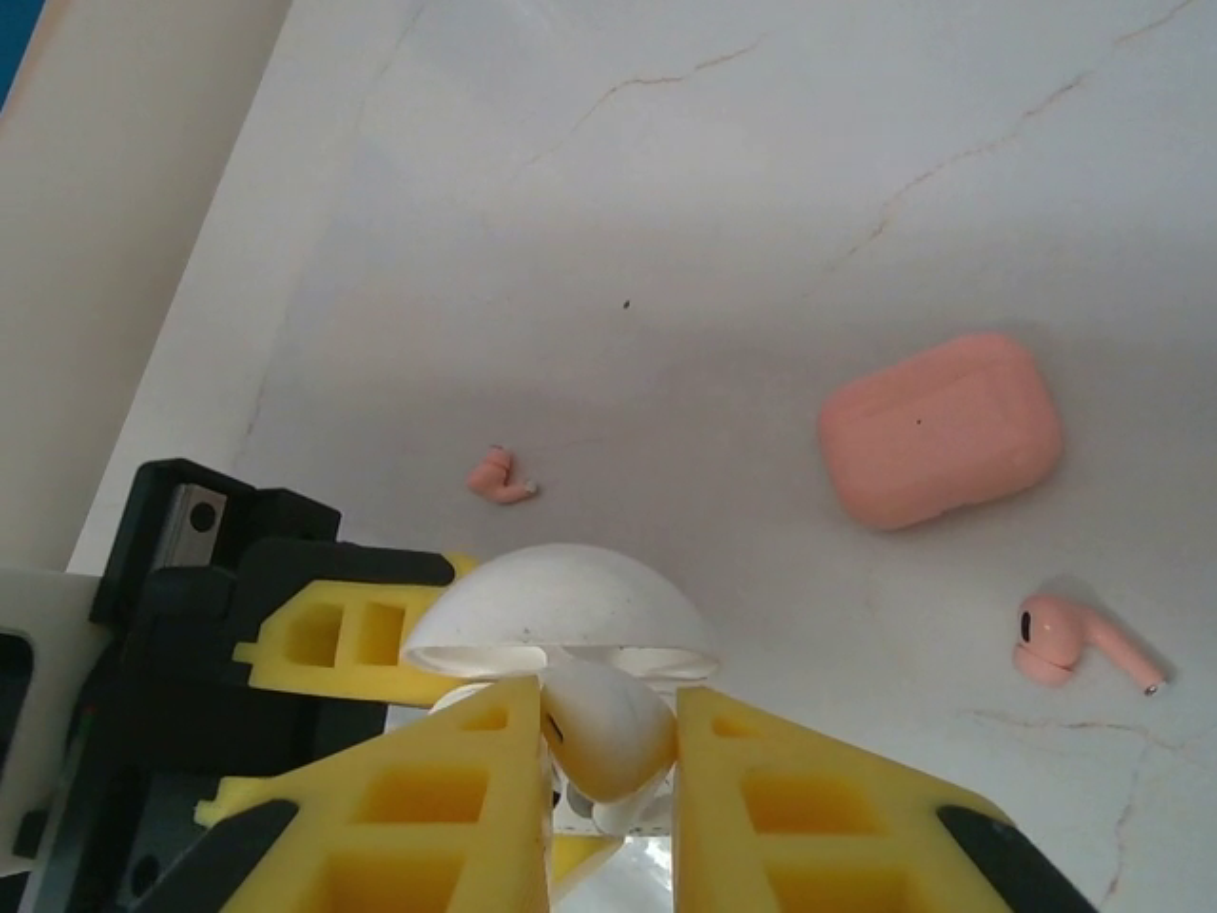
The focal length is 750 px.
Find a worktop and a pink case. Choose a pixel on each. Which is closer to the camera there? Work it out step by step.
Worktop: pixel (761, 172), depth ≈ 27.7 cm
Pink case: pixel (938, 430), depth ≈ 19.6 cm
Depths: 19.6 < 27.7
Closer to the camera: pink case
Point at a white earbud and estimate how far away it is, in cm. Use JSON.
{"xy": [609, 733], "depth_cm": 8.0}
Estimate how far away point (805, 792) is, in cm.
7.0
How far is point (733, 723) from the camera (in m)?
0.080
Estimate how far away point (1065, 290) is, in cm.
20.5
